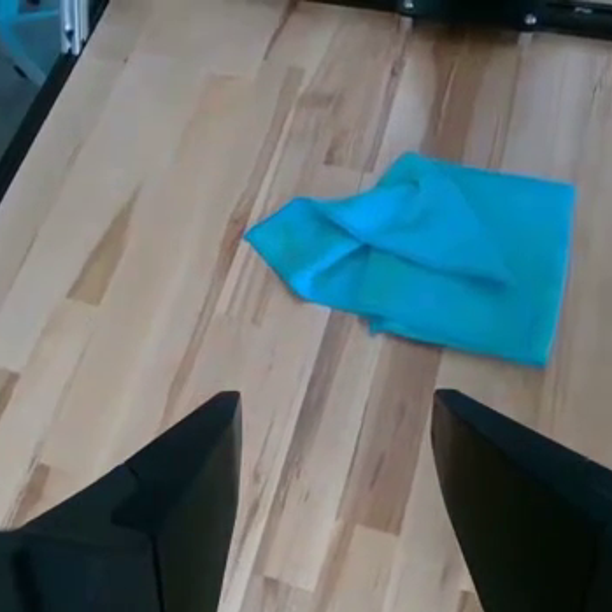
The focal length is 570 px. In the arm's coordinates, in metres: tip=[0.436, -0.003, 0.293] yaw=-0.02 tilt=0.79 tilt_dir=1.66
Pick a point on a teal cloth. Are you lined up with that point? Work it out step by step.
Teal cloth: pixel (428, 255)
Going straight down, the gripper lands at: (353, 525)
Gap right in the image ≈ 0.063 m
Gap up in the image ≈ 0.185 m
Image right, in the arm's axes = (cos(yaw), sin(yaw)) = (cos(-0.02), sin(-0.02)) = (1.000, -0.020)
Image up, in the arm's axes = (-sin(yaw), cos(yaw)) = (0.020, 1.000)
Move = gap right × image right + gap up × image up = 0.063 × (1.000, -0.020) + 0.185 × (0.020, 1.000) = (0.067, 0.184) m
New position = tip + move = (0.436, -0.003) + (0.067, 0.184) = (0.503, 0.181) m
Length of the move = √(0.067² + 0.184²) = 0.196 m
Lined up (within 0.02 m)? 0.196 ≥ 0.02, so no
